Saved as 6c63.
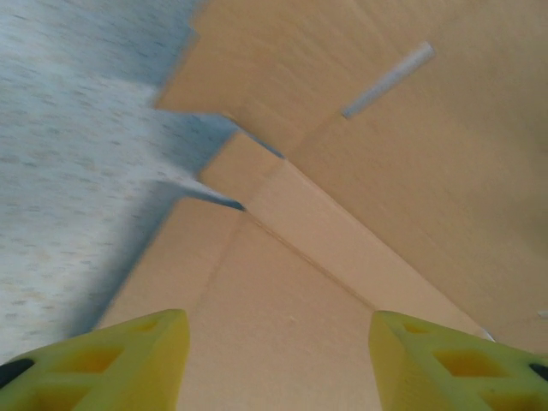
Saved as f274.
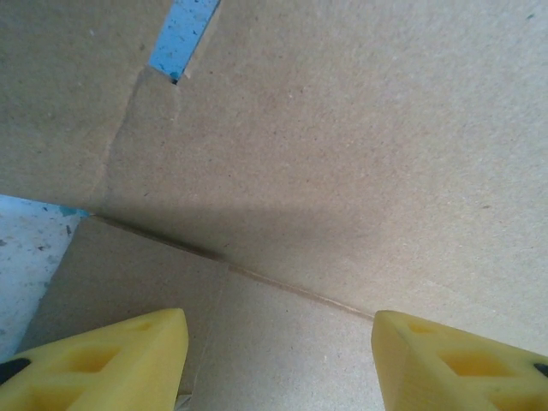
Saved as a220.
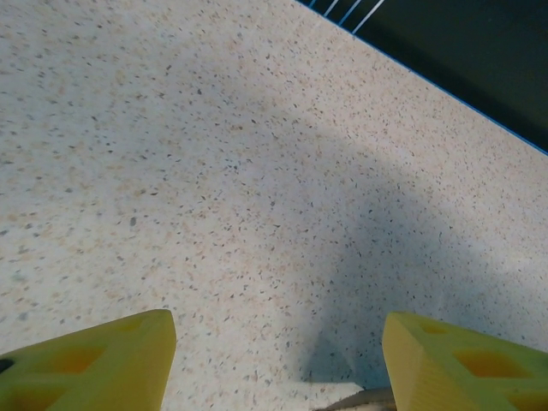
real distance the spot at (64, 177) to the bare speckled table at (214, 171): 9 centimeters.
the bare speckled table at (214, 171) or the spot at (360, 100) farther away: The spot at (360, 100).
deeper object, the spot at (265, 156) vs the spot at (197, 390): The spot at (265, 156).
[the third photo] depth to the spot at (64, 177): 19 centimeters.
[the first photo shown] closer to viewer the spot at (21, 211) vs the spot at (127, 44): The spot at (21, 211).
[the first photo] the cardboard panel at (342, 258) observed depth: 29 centimeters.
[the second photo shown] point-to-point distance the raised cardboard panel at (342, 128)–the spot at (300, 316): 7 centimeters.
